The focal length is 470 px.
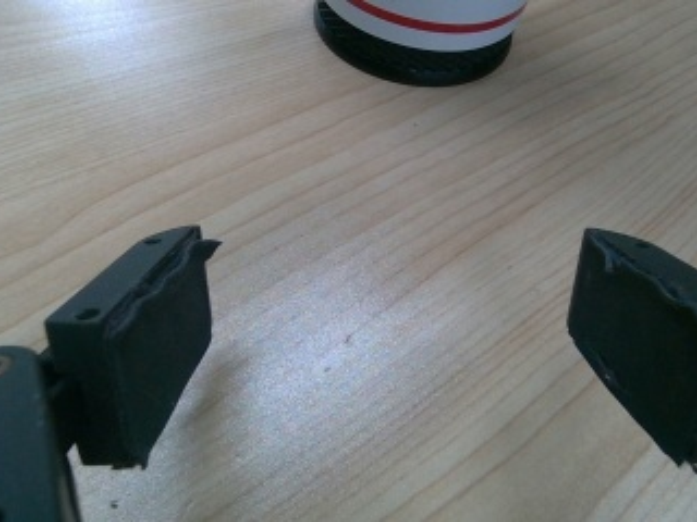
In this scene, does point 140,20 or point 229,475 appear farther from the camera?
point 140,20

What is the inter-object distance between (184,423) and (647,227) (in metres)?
0.15

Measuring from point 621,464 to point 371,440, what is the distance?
61mm

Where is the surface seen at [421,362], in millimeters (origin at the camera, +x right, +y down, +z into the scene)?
(19, 26, 122)

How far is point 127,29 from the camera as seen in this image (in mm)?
182

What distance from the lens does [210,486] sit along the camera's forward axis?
0.339 ft

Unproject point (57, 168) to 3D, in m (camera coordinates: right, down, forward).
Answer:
(-0.088, -0.028, 0.145)

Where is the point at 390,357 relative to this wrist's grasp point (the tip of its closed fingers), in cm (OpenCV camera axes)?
(-0.2, 2.3, 1.0)

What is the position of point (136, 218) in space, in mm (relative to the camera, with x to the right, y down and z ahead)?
(-61, -12, 138)

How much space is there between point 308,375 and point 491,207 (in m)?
0.08

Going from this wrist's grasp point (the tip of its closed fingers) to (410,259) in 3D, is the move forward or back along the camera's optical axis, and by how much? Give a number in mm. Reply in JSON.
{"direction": "forward", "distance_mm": 26}

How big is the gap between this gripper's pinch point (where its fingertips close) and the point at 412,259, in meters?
0.03

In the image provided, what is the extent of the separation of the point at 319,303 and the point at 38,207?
0.09m

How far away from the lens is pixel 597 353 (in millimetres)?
90

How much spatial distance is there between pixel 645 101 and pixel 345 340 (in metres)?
0.16

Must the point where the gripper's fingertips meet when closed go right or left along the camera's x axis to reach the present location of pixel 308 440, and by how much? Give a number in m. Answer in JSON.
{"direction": "left", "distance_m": 0.022}

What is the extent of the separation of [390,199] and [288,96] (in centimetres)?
5.7

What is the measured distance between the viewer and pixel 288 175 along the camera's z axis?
5.94 inches

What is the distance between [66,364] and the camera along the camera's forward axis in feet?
0.22

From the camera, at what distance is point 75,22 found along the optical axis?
0.18m

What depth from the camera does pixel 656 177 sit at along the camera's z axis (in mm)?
164

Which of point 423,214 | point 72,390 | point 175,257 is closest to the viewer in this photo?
point 72,390

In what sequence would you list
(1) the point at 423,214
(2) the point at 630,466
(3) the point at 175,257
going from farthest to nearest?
(1) the point at 423,214
(2) the point at 630,466
(3) the point at 175,257

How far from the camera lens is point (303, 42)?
18.7cm

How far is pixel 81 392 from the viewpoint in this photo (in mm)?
68

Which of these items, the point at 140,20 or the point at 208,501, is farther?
the point at 140,20

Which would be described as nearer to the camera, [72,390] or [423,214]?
[72,390]
